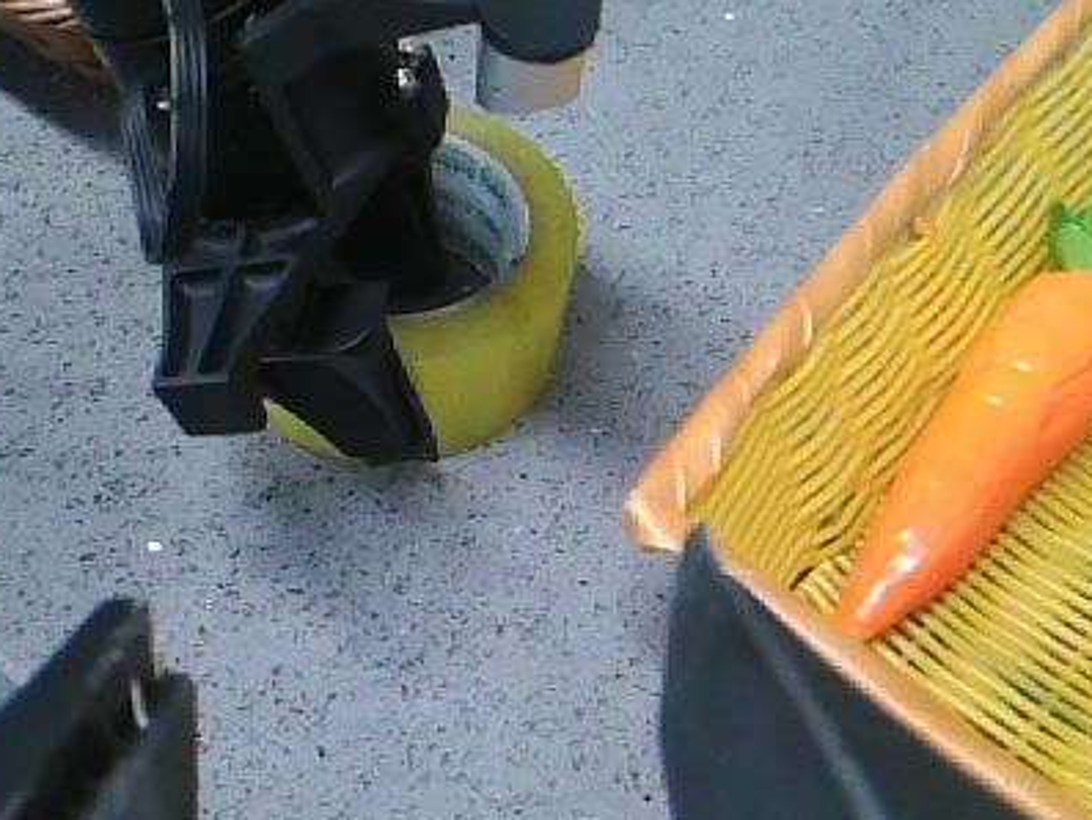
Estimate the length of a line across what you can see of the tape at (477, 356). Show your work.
True size ≈ 10.0 cm
Edge pixels: (441, 455), (527, 142)
Apparent size = √((527 − 441)² + (455 − 142)²) = 325 px
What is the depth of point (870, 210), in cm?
37.9
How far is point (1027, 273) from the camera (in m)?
0.42
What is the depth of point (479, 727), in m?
0.34
